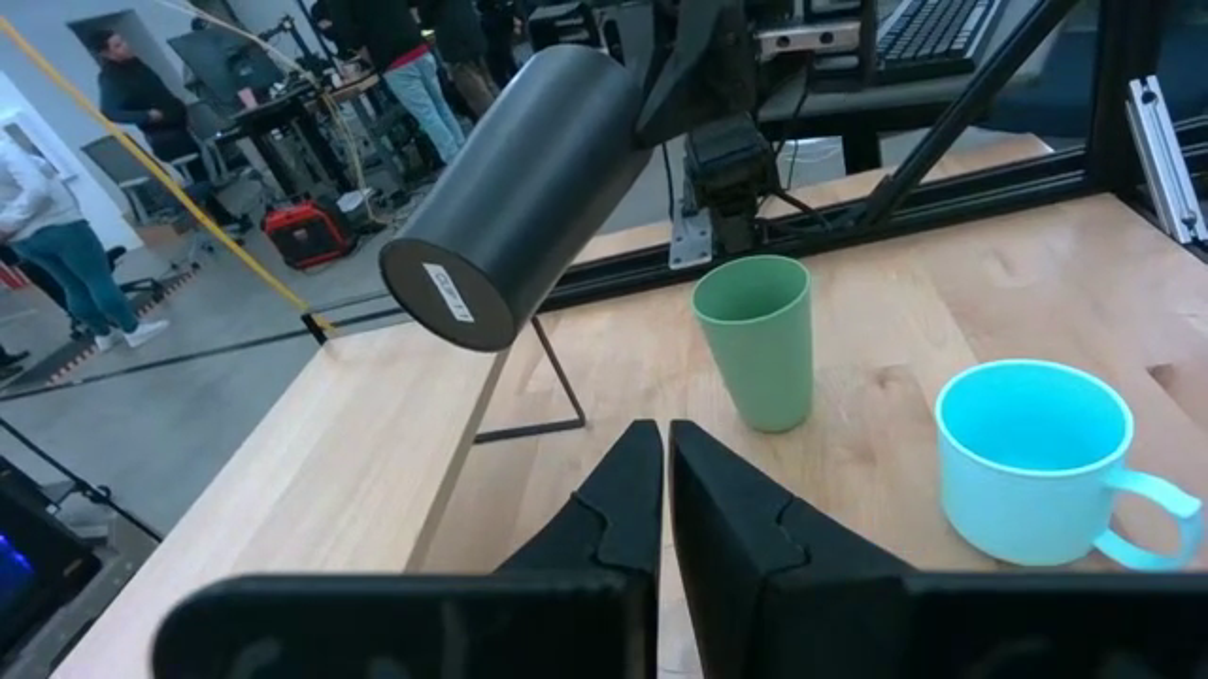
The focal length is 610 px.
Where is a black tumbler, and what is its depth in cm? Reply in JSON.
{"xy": [538, 178], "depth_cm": 23.7}
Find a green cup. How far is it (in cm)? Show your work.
Pixel: (752, 295)
Edges: (751, 257), (755, 428)
Apparent size = √((755 - 751)² + (428 - 257)²) = 171 px
Actual size ≈ 13.5 cm
Depth = focal length × actual size / apparent size = 610 × 13.5 / 171 = 48.2 cm
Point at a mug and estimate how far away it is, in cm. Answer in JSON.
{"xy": [1033, 421], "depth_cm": 35.4}
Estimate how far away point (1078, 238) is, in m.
0.557
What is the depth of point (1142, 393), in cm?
40.8
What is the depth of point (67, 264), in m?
3.525
